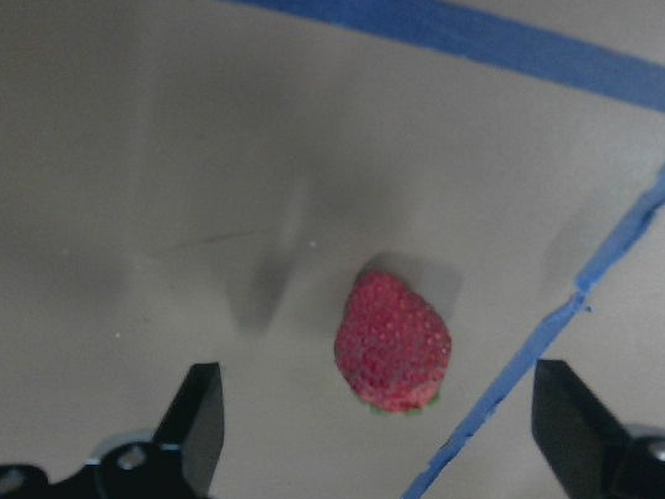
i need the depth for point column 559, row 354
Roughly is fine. approx. 20 centimetres
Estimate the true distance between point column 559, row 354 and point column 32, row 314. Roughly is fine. approx. 16 centimetres
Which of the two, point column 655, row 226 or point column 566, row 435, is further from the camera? point column 655, row 226
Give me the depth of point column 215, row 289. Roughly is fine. approx. 15 centimetres
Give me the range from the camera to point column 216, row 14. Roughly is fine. approx. 11 centimetres
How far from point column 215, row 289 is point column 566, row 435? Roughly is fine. approx. 9 centimetres
